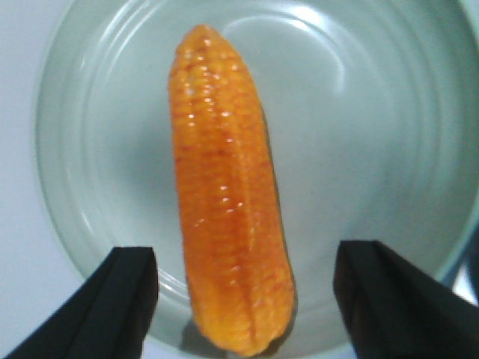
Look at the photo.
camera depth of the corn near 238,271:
5.3 inches
